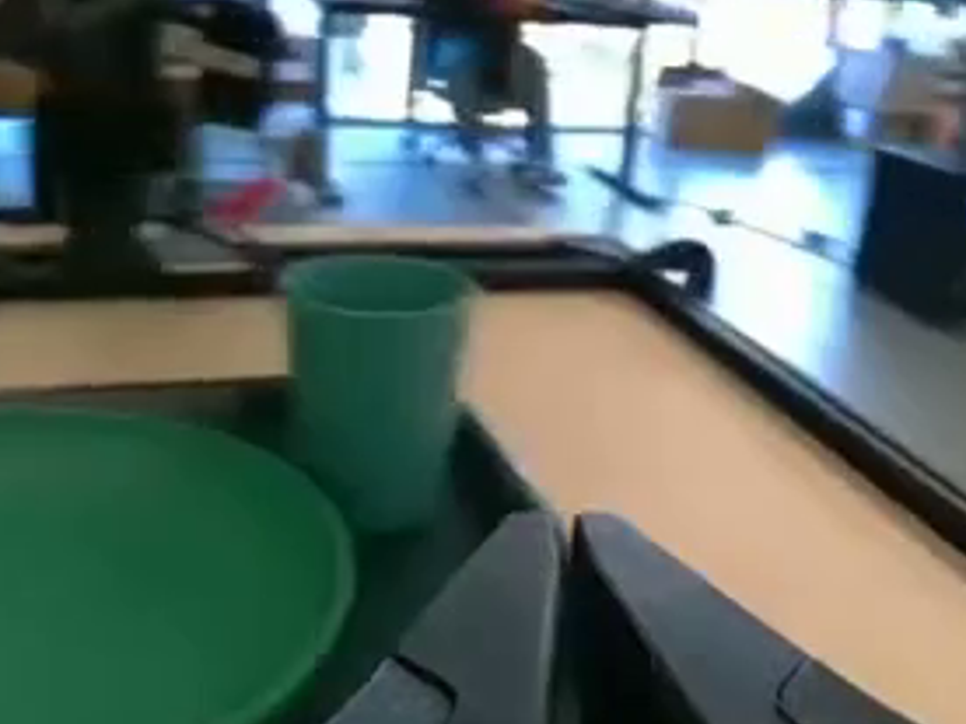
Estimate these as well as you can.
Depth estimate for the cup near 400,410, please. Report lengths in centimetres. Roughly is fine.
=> 44 cm
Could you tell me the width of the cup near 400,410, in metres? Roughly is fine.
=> 0.06 m
